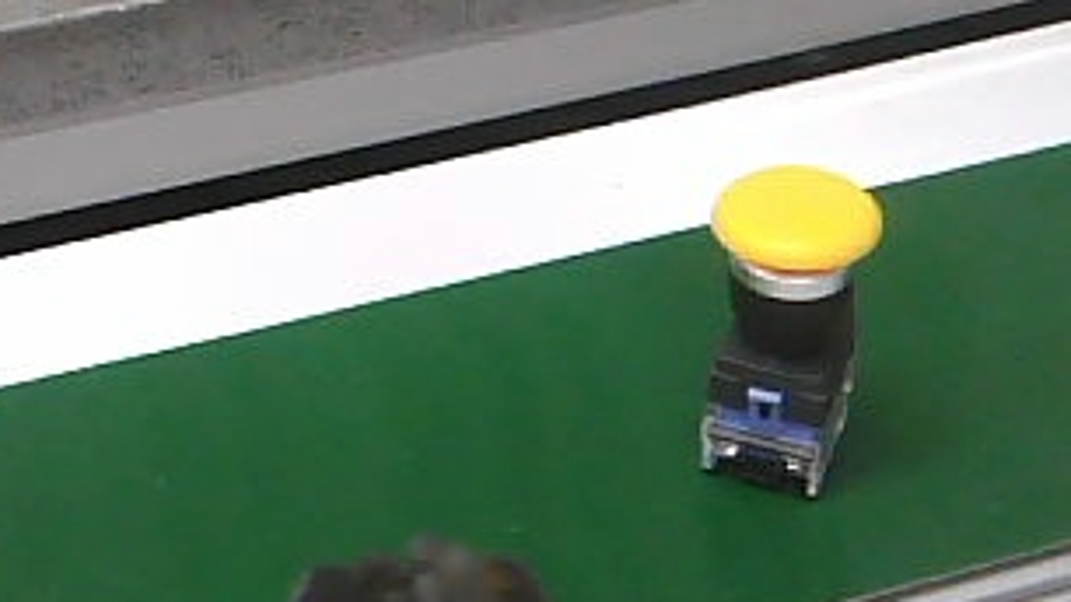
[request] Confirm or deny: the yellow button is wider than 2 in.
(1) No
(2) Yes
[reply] 1
